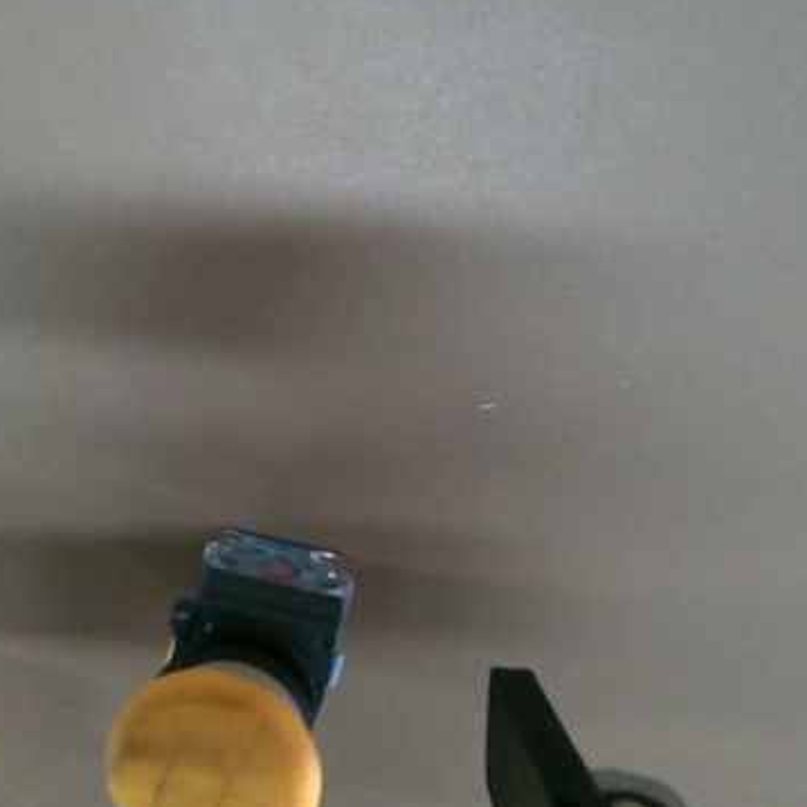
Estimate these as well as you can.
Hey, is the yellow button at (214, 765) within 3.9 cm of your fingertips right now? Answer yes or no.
Yes
